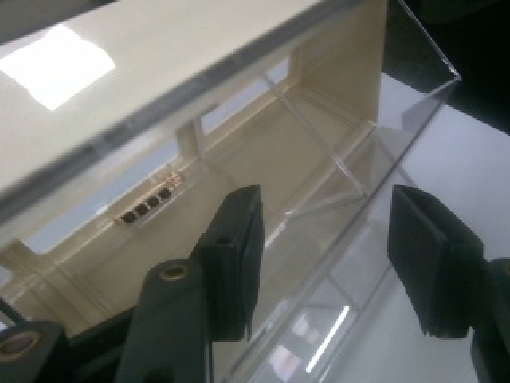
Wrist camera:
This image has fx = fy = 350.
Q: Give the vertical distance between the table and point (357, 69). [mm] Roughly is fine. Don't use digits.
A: One hundred sixty-eight millimetres
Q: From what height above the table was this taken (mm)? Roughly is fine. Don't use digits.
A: Three hundred thirty-eight millimetres
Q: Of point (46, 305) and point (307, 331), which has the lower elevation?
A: Point (307, 331)
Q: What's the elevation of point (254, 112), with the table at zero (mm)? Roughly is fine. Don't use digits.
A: One hundred thirty-three millimetres
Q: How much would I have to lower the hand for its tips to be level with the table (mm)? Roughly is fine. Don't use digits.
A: Two hundred forty-two millimetres
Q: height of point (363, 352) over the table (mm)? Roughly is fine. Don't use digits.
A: Zero millimetres
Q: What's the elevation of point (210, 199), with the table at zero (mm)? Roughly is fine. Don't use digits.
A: One hundred thirty-one millimetres
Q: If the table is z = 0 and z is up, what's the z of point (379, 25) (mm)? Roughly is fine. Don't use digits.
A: Two hundred eight millimetres
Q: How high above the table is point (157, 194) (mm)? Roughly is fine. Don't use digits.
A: One hundred thirty-five millimetres
